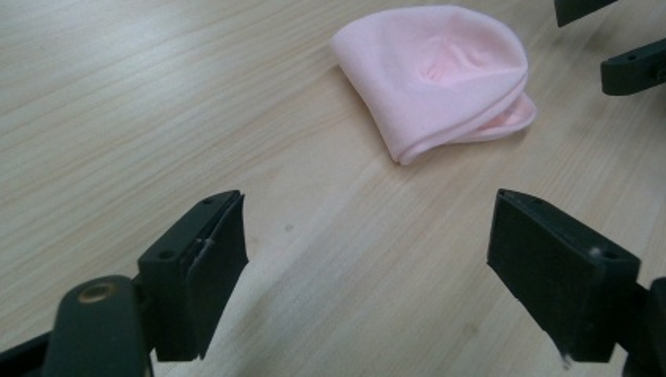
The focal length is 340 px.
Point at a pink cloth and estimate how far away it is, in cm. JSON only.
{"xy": [435, 74], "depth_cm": 19.0}
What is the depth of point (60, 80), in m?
0.178
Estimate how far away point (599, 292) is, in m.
0.064
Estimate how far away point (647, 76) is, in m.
0.168
